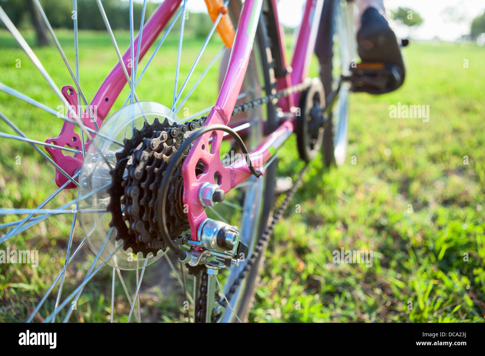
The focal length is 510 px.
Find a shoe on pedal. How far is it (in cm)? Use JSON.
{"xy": [378, 56], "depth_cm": 94.2}
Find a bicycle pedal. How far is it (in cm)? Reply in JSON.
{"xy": [375, 77], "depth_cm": 95.2}
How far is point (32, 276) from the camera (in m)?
0.74
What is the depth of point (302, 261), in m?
0.82
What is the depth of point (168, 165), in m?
0.52
